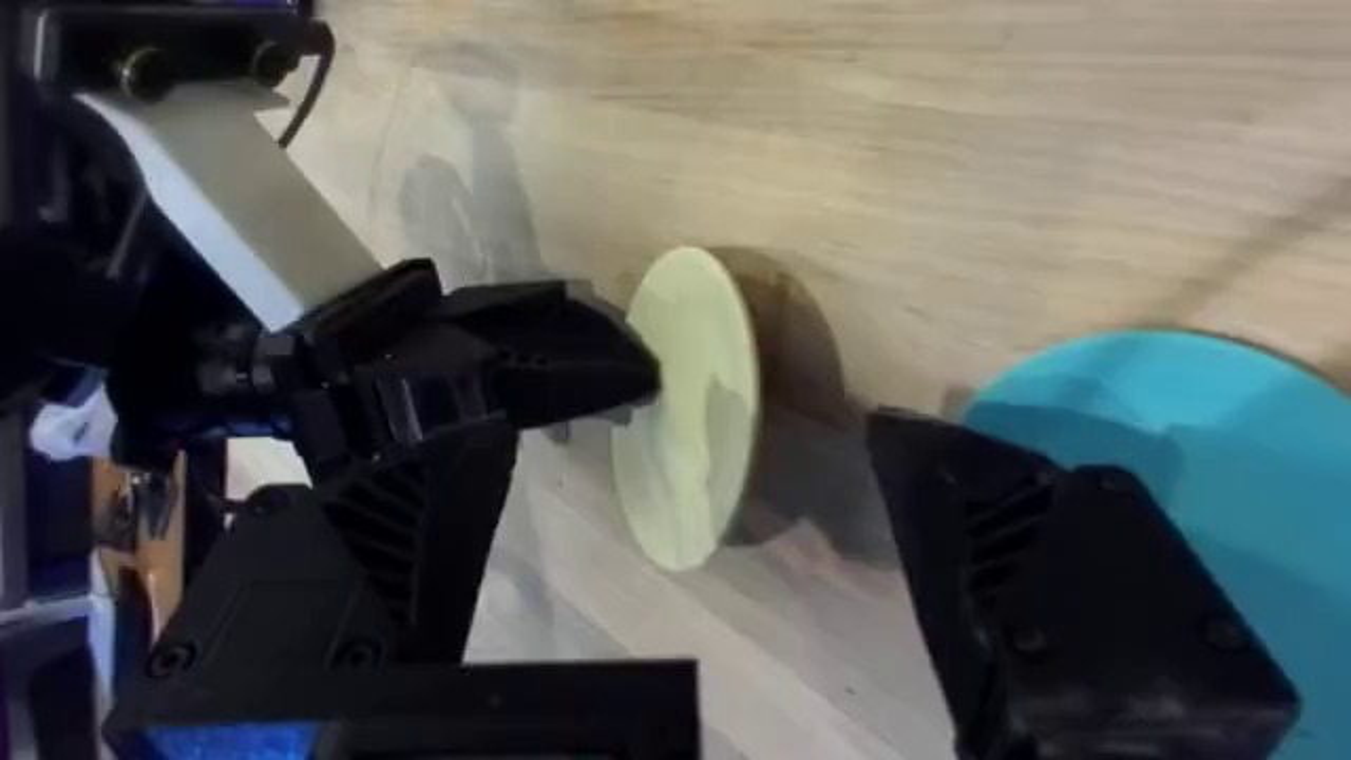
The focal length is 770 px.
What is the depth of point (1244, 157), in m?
0.177
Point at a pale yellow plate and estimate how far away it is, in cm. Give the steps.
Pixel: (687, 440)
Opposite edges: (669, 566), (707, 254)
Apparent size = √((707 − 669)² + (566 − 254)²) = 314 px
Actual size ≈ 11.3 cm
Depth = focal length × actual size / apparent size = 770 × 11.3 / 314 = 27.7 cm
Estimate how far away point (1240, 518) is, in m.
0.178
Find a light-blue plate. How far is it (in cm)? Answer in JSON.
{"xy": [1185, 408], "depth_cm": 18.3}
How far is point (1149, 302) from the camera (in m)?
0.192
